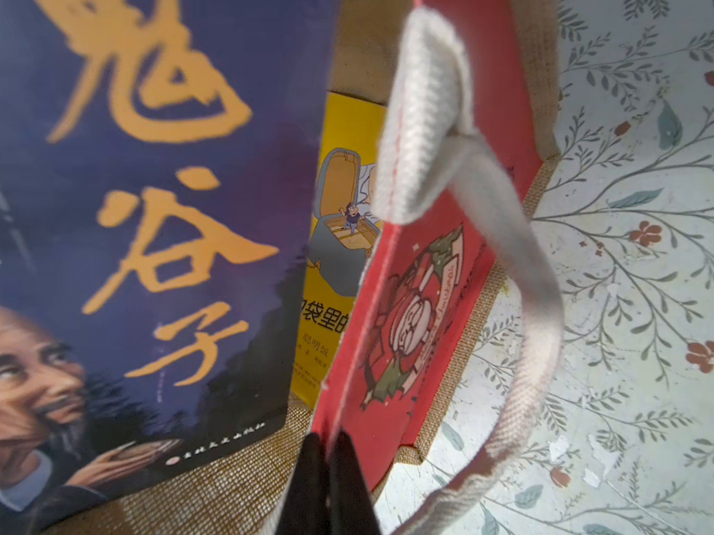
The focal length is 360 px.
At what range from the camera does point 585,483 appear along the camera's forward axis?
0.878ft

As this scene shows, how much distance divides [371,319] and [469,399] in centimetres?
23.9

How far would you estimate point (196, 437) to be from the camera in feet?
0.50

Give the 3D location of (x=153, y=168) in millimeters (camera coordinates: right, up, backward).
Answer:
(-45, 21, -76)

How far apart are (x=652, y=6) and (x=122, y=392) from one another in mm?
371

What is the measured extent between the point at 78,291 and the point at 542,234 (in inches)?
11.19

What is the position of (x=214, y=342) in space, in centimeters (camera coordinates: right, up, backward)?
(-5.0, -2.4, -12.4)

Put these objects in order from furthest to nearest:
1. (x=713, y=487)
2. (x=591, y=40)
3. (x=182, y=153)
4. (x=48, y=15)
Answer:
(x=591, y=40) → (x=713, y=487) → (x=182, y=153) → (x=48, y=15)

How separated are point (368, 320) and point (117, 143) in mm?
66

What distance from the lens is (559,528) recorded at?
0.897 feet

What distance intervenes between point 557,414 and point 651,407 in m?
0.05

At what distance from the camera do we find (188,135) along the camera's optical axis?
2.98 inches

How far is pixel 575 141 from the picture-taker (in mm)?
272

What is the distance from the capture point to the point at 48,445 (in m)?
0.11

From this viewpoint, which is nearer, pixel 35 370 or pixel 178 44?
pixel 178 44

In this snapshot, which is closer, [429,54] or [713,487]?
[429,54]

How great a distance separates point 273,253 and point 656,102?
11.21 inches

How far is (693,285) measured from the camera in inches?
9.69

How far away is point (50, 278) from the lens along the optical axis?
8.0cm

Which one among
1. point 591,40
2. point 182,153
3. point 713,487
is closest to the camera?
point 182,153

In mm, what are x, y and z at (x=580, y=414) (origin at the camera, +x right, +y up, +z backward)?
(154, -95, -269)

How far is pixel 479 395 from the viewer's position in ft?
0.97

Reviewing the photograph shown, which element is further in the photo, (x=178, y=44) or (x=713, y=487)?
(x=713, y=487)
